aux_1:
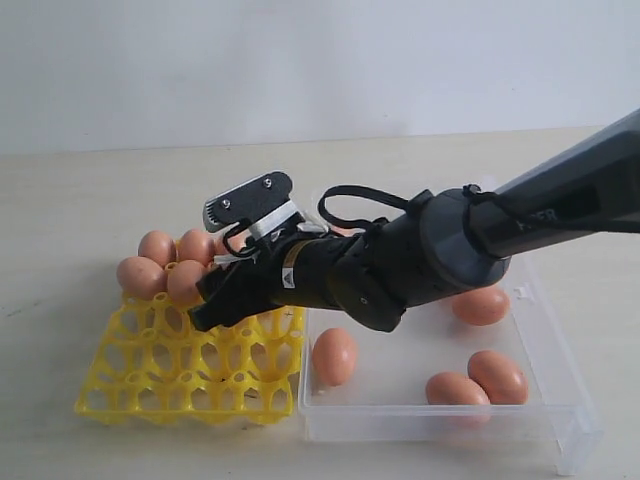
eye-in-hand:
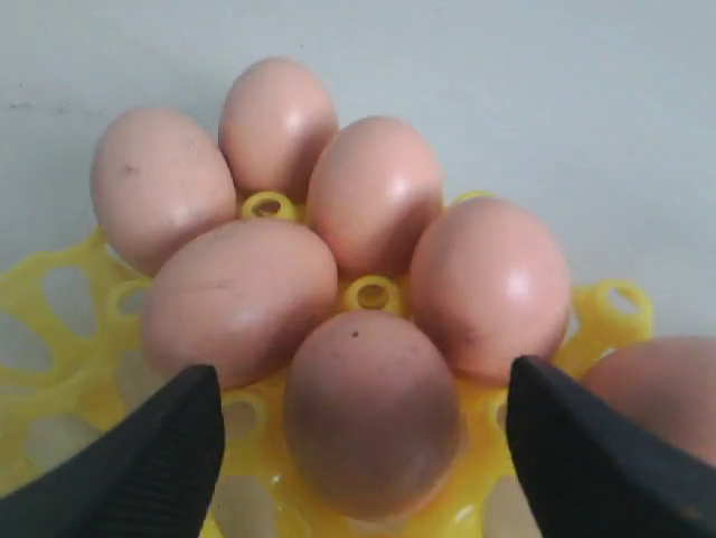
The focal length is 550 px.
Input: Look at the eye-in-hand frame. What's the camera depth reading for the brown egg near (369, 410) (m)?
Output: The depth is 0.113 meters.
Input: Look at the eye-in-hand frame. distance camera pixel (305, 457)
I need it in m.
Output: About 0.119 meters from the camera.
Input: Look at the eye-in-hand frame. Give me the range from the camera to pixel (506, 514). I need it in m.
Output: 0.142 meters or so.
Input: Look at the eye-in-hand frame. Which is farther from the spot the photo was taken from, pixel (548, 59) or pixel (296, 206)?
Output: I'd go with pixel (548, 59).
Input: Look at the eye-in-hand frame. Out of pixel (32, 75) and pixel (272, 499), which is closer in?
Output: Pixel (272, 499) is nearer the lens.
